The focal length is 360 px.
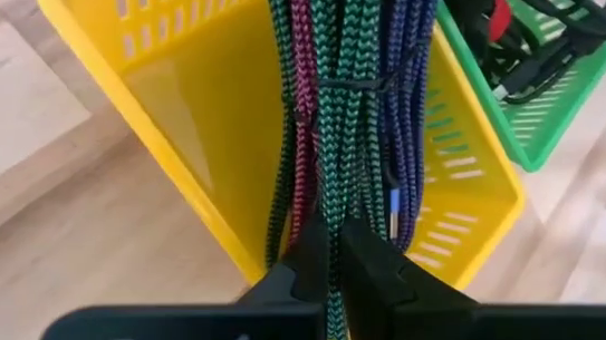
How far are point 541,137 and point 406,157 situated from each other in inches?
3.46

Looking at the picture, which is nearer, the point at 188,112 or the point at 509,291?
the point at 188,112

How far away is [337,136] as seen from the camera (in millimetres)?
105

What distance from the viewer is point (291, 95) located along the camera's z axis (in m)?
0.112

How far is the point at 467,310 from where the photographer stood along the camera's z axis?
38mm

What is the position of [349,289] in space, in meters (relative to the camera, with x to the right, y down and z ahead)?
(0.011, 0.029, 0.086)

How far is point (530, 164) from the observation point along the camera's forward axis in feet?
0.534

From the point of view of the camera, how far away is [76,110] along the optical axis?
0.131 meters

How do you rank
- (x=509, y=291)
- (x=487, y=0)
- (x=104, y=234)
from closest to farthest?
(x=104, y=234) < (x=487, y=0) < (x=509, y=291)

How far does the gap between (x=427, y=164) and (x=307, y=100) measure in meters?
0.092

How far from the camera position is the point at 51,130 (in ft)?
0.416

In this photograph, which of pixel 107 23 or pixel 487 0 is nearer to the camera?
pixel 107 23

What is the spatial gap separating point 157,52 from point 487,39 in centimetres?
15.6

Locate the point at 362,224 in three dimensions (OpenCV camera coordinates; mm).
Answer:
(16, 15, 99)

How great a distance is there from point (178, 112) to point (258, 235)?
0.062m

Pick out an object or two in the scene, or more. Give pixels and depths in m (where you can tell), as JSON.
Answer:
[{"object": "yellow basket", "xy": [154, 69], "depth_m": 0.142}, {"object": "thin black tie", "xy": [349, 83]}]

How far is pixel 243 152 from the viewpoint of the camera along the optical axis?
15.8cm

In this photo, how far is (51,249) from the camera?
0.409 feet
